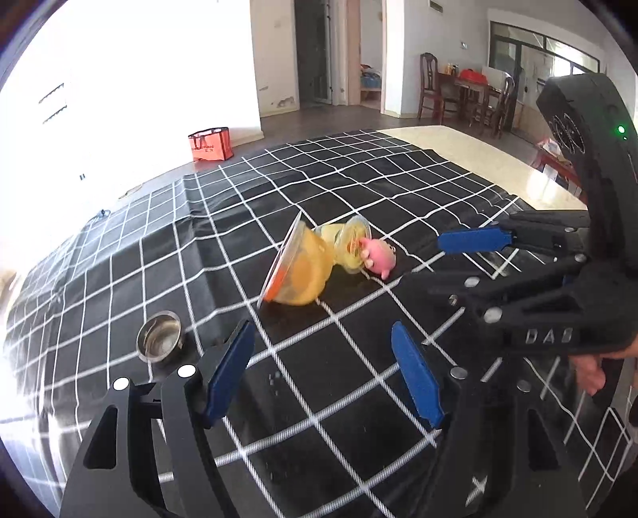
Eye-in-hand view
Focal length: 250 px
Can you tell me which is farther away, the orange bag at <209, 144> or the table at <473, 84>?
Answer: The table is more distant.
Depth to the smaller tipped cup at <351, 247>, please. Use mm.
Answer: 190 mm from the camera.
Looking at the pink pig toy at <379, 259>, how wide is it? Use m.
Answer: 0.032 m wide.
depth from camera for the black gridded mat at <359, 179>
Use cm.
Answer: 32.3 cm, roughly.
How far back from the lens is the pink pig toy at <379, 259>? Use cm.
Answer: Maybe 18.6 cm.
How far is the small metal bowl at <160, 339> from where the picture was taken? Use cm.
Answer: Estimated at 15.2 cm.
